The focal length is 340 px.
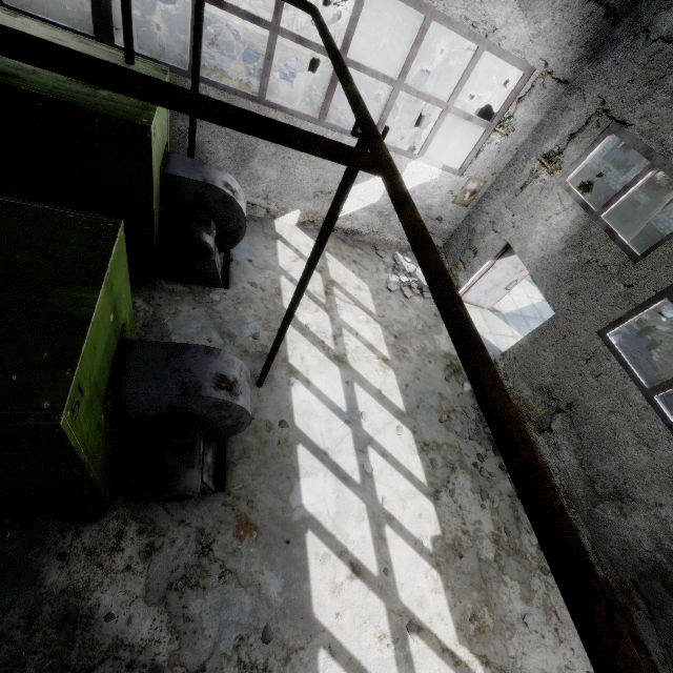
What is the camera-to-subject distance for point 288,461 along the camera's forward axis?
549 cm

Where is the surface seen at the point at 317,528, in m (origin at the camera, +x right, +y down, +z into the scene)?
(-0.29, 2.89, 5.06)

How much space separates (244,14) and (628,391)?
9.40 m

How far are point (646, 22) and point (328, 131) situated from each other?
619cm

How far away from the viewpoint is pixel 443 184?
9.07 meters

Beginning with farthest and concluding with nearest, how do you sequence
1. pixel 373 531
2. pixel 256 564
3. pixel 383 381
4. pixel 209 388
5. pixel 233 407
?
pixel 383 381 → pixel 373 531 → pixel 256 564 → pixel 233 407 → pixel 209 388

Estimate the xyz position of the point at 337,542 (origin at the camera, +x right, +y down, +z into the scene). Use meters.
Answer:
(0.01, 3.09, 5.06)

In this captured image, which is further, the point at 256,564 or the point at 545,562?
the point at 545,562

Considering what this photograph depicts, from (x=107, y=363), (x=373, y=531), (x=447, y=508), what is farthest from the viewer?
(x=447, y=508)

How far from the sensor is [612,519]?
6.05 m

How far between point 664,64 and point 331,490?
9.38m

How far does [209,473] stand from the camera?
4.59 m

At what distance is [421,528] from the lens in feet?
18.6

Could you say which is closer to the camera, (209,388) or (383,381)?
(209,388)

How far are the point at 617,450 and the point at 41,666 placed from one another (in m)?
8.56

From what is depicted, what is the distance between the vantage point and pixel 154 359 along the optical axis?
11.9ft

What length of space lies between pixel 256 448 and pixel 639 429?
6.54 meters

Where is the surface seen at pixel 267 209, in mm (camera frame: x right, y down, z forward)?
(-1805, -3321, 8820)

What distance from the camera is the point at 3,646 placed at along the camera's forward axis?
11.0 ft

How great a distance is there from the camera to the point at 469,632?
5020mm

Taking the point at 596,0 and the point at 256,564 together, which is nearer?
the point at 256,564

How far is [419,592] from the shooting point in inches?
200

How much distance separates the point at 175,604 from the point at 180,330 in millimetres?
4021
